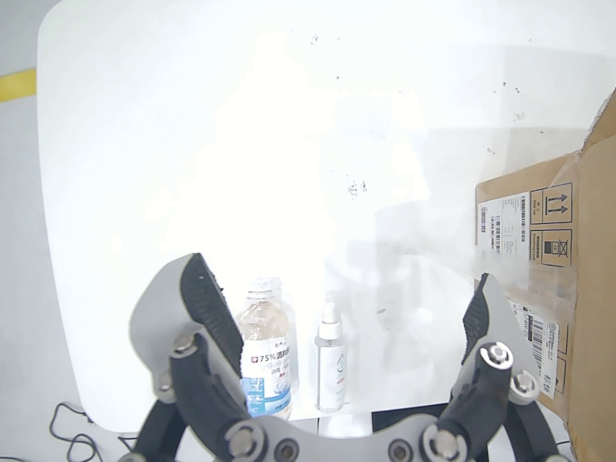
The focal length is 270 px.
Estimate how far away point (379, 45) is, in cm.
32.9
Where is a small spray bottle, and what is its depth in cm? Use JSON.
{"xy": [330, 365], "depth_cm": 33.3}
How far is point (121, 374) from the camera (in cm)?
35.0
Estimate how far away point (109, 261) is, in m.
0.332
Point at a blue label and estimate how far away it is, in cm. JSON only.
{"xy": [265, 351], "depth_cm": 30.1}
